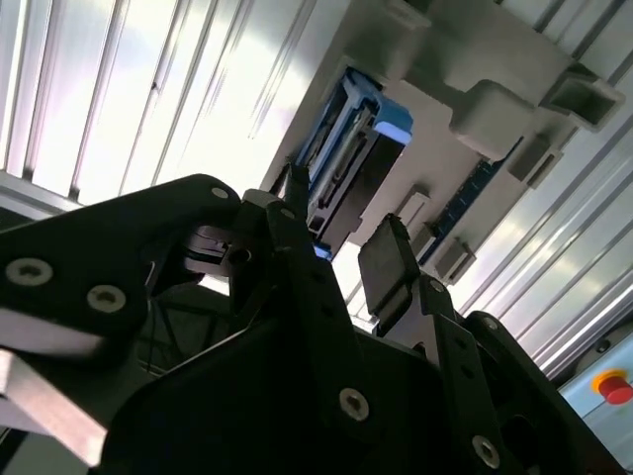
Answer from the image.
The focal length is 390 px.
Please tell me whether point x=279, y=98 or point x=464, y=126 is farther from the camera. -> point x=279, y=98
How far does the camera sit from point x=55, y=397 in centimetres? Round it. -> 6 cm
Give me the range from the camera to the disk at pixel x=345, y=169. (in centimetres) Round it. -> 18 cm
